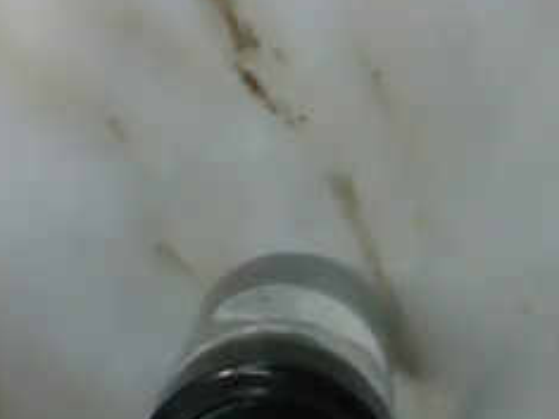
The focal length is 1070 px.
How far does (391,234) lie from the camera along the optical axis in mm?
348

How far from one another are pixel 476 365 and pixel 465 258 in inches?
1.42

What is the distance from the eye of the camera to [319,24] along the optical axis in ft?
1.10

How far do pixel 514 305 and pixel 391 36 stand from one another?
3.76 inches

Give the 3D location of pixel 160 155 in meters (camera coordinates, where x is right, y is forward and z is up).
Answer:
(-0.039, 0.348, 0.017)

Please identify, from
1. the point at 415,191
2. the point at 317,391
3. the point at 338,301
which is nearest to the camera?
the point at 317,391

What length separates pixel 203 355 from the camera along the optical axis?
0.27 meters

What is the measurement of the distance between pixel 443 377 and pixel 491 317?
0.083 ft

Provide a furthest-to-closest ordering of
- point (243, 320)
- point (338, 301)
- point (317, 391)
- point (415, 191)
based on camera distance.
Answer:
point (415, 191) → point (338, 301) → point (243, 320) → point (317, 391)

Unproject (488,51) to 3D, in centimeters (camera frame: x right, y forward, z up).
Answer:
(6.5, 33.4, 4.9)

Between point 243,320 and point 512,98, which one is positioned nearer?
point 243,320

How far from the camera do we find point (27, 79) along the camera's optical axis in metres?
0.35

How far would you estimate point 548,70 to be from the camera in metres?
0.33

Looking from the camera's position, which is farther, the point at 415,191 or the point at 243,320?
the point at 415,191

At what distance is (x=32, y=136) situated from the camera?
0.35 meters

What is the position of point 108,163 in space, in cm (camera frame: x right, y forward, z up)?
(-5.6, 34.9, 1.5)

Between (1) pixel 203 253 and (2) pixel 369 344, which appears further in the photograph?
(1) pixel 203 253

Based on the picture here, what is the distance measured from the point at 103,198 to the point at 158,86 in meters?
0.04

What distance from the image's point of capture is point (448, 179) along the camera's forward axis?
343 millimetres

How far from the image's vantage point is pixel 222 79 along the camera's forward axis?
34.2 cm

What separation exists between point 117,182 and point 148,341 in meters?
0.05

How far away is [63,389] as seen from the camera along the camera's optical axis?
365 mm

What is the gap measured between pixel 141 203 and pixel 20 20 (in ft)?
0.23
